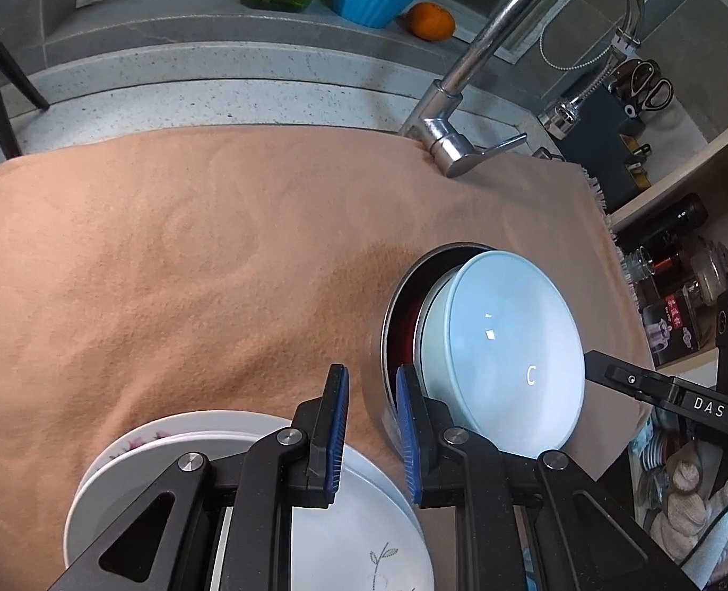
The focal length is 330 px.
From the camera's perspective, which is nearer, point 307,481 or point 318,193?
point 307,481

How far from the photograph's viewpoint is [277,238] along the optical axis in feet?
0.689

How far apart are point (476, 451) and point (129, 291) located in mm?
194

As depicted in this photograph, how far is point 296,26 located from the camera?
27.0cm

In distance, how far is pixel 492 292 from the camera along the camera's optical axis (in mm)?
142

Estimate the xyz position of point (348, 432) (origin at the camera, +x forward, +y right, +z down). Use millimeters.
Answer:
(182, -9, 82)

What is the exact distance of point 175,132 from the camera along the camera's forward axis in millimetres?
208

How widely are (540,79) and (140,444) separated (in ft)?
2.444

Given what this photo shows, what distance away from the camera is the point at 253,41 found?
0.885ft

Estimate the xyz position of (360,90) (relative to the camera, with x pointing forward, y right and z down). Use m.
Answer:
(0.373, -0.007, -0.273)

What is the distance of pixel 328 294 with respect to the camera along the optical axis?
209 millimetres

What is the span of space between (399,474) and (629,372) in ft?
0.516

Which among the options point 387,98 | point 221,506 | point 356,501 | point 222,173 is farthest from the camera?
point 387,98

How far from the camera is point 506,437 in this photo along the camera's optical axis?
0.411 feet

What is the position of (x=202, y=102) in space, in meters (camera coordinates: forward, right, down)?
(0.272, -0.174, -0.205)

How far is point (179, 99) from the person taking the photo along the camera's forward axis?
0.859 feet

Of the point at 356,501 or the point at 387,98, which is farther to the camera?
the point at 387,98

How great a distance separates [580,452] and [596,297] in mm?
209

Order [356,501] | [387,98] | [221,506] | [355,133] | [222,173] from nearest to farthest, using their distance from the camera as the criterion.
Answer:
[221,506], [356,501], [222,173], [355,133], [387,98]

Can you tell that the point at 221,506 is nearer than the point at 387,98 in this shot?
Yes

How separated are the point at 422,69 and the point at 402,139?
18.1 cm

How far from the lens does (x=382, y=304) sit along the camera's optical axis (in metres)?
0.223

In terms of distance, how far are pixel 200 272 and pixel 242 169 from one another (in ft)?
0.292
